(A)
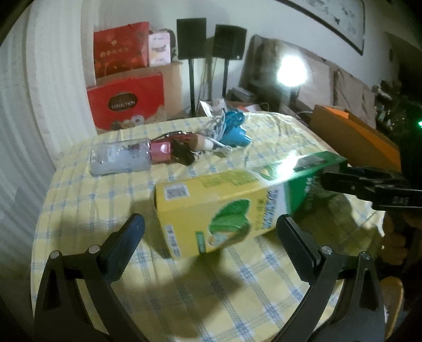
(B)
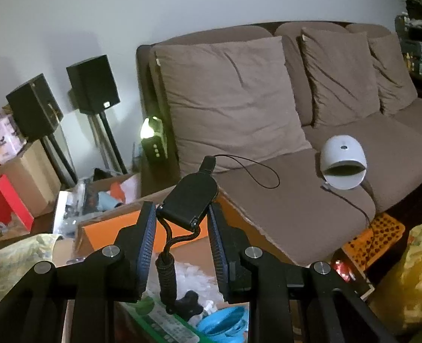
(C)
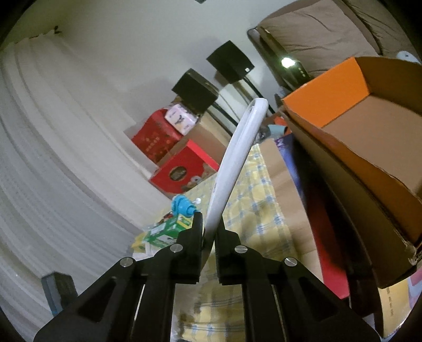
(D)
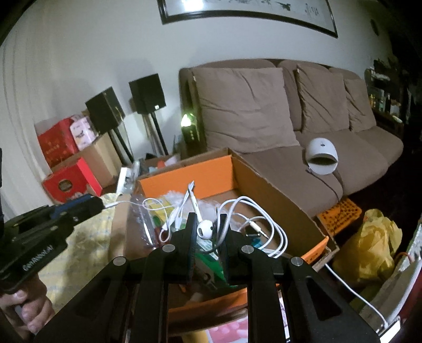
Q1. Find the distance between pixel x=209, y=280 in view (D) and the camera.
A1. About 17.7 cm

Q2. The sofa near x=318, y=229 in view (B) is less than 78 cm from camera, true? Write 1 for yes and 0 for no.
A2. 1

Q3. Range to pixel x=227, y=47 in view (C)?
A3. About 67.0 cm

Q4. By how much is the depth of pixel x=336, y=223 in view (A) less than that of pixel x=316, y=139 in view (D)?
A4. 50.6 cm

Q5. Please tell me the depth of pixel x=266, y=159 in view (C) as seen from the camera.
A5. About 31.8 cm

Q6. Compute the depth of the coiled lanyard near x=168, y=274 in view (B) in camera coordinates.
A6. About 12.6 cm

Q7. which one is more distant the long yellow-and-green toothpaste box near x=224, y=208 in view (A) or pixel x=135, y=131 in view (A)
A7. Pixel x=135, y=131 in view (A)

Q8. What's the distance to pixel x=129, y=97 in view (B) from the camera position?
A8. About 102.7 cm

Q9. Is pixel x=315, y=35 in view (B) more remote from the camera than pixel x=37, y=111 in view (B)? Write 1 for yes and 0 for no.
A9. 1

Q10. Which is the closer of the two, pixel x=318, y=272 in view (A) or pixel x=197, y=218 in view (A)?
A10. Pixel x=318, y=272 in view (A)

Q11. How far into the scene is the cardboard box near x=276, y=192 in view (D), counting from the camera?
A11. About 25.6 cm

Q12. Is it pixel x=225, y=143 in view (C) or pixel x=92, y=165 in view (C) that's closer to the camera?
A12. Pixel x=92, y=165 in view (C)

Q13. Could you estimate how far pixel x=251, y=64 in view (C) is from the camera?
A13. About 73.2 cm

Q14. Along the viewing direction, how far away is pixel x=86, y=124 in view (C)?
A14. About 67.0 cm

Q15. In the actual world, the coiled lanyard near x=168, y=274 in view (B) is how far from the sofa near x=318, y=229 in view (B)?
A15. About 55.9 cm

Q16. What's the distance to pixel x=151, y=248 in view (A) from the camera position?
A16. About 13.9 cm

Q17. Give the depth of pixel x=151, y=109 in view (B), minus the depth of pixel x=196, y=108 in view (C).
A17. 19.2 cm

